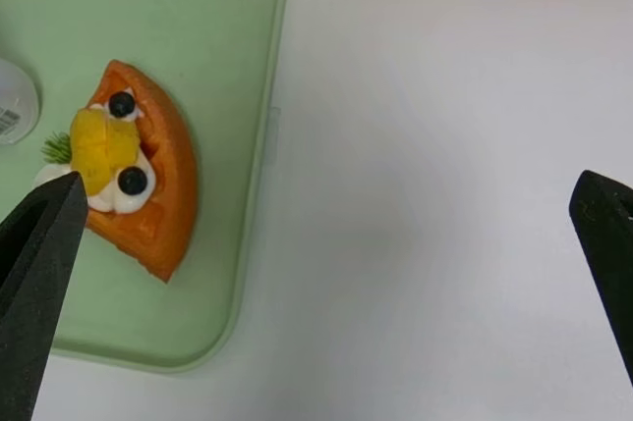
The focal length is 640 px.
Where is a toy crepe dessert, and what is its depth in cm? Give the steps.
Location: (124, 145)
Edges: (73, 116), (195, 214)
Size in pixels = √((195 - 73)² + (214 - 116)²) = 156 px
True size ≈ 7.2 cm
Depth = focal length × true size / size in pixels = 640 × 7.2 / 156 = 29.5 cm
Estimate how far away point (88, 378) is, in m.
0.329
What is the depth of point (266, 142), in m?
0.331
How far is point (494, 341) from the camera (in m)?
0.286
